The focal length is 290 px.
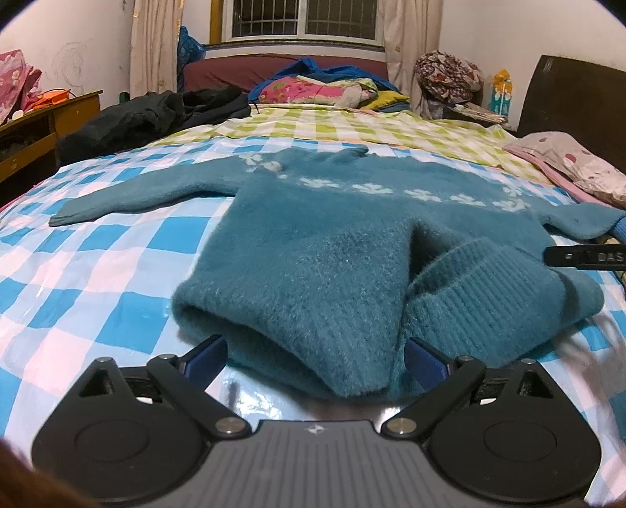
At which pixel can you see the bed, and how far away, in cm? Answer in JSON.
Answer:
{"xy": [98, 250], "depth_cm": 25.4}

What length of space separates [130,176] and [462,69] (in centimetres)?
205.4

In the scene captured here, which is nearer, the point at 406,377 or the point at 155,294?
the point at 406,377

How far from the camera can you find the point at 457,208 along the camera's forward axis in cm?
33.9

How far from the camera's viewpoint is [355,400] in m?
0.16

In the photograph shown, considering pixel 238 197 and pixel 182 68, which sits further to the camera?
pixel 182 68

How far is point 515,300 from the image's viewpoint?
0.598 ft

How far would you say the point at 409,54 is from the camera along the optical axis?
1.62 meters

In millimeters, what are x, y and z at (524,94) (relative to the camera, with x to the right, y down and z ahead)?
(1303, -1117, 1221)

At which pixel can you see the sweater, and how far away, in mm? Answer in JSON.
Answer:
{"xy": [333, 235], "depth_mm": 183}

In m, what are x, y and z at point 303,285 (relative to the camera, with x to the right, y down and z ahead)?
(-0.007, 0.007, 0.154)

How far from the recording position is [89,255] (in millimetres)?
247

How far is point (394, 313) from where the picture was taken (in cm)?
16.2

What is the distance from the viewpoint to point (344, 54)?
1.76m

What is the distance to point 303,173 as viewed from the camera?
40.4 centimetres

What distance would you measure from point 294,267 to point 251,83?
214.7 cm

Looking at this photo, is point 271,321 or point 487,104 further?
point 487,104

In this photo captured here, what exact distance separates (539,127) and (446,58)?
855 mm

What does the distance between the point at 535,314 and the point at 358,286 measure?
5.68 inches
